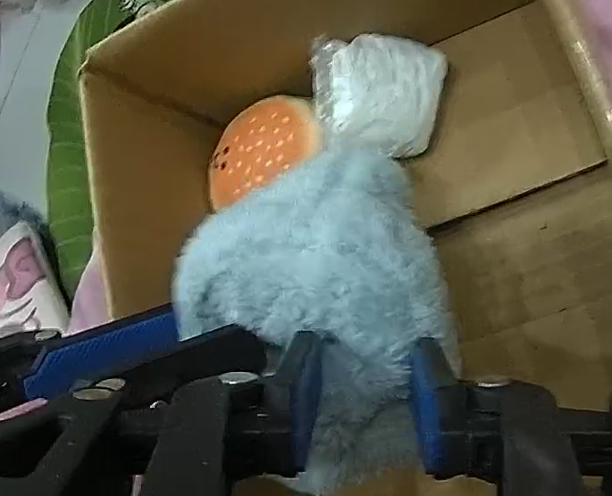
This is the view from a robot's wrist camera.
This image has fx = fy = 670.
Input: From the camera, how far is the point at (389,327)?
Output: 14.0 cm
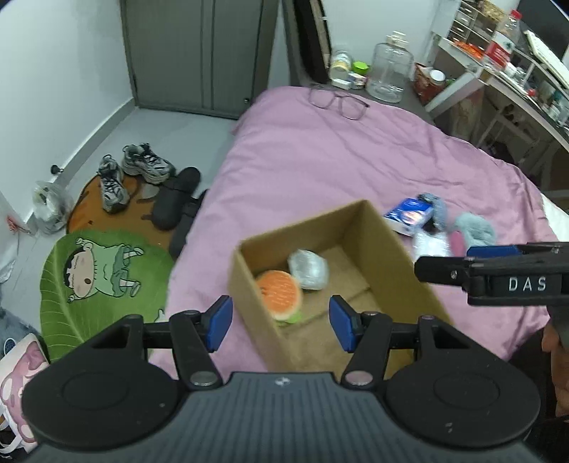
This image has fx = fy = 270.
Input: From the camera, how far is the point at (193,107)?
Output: 123.2 cm
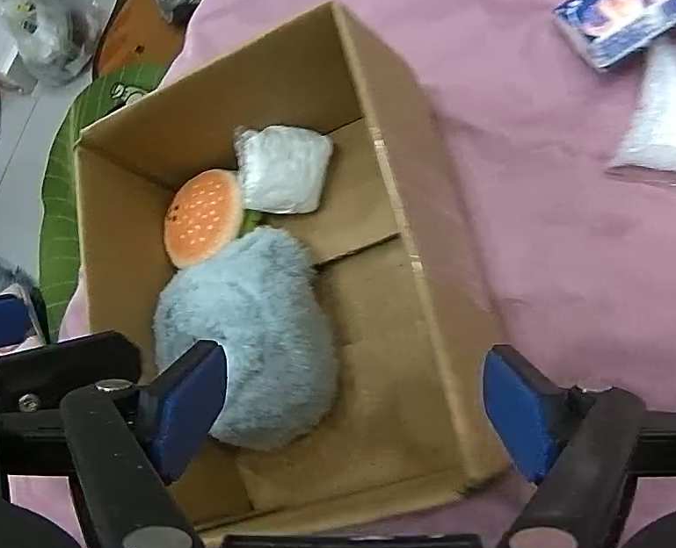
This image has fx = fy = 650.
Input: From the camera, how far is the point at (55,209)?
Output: 111.8 cm
